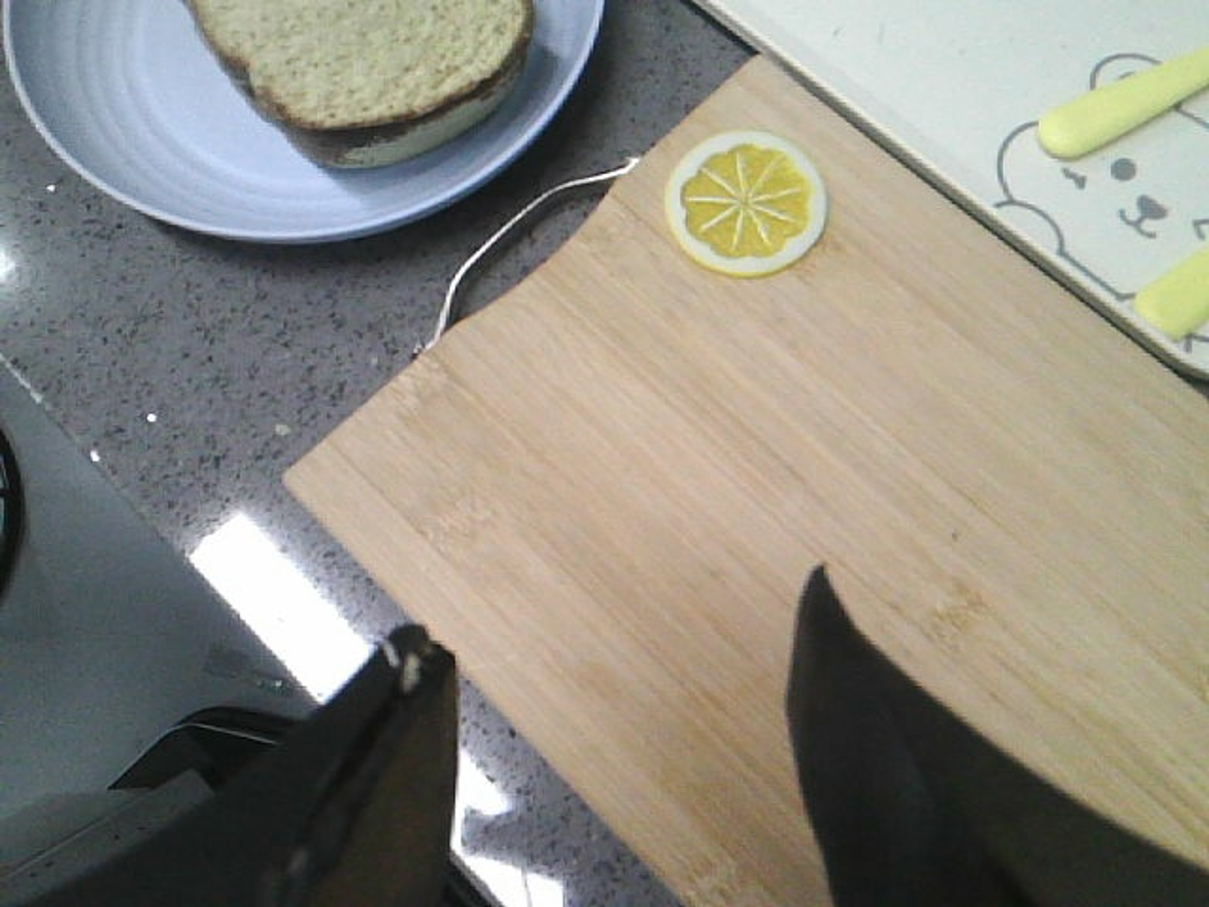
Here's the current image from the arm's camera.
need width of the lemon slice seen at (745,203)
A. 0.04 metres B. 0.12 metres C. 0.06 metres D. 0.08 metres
C. 0.06 metres
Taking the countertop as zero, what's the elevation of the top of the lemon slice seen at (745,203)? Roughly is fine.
0.02 metres
